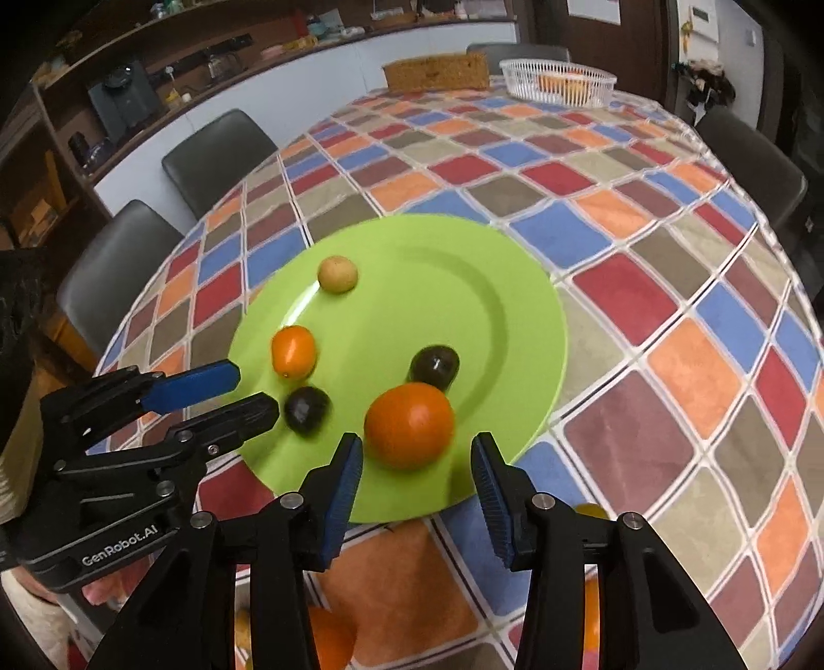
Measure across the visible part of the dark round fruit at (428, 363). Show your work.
Actual size ≈ 2.4 cm
Edges: (412, 359), (457, 372)
Size in pixels = √((457 − 412)² + (372 − 359)²) = 47 px
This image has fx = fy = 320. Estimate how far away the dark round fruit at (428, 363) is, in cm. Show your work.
Depth = focal length × actual size ÷ size in pixels = 320 × 2.4 ÷ 47 = 16.3 cm
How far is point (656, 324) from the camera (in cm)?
17.2
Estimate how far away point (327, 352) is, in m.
0.20
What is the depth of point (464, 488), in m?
0.13
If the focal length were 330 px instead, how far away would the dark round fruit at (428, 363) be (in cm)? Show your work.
Depth = focal length × actual size ÷ size in pixels = 330 × 2.4 ÷ 47 = 16.9 cm
